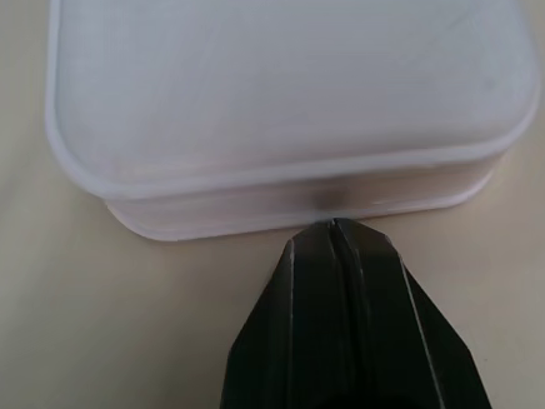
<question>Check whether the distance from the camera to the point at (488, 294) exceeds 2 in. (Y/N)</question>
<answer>Y.</answer>
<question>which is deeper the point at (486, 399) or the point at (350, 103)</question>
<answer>The point at (350, 103).</answer>
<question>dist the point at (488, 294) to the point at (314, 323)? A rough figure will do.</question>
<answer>2 in.</answer>
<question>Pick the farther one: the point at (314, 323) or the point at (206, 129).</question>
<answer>The point at (206, 129).</answer>
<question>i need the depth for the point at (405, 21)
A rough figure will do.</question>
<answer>4 in.</answer>
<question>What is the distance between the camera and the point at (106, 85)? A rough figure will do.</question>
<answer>4 in.</answer>
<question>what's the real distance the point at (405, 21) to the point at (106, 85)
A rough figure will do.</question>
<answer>2 in.</answer>
